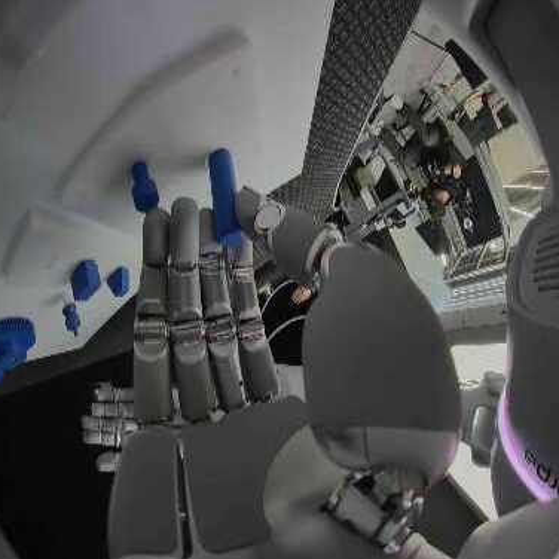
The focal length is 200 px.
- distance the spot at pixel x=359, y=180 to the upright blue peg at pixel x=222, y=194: 1.260 m.
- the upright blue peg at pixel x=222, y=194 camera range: 0.109 m.
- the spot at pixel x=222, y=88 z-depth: 0.079 m.
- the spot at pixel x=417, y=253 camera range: 2.753 m.
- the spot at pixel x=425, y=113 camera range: 1.548 m.
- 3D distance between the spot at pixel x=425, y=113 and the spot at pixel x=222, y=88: 2.596 m.
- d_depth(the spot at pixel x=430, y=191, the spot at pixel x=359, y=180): 0.977 m.
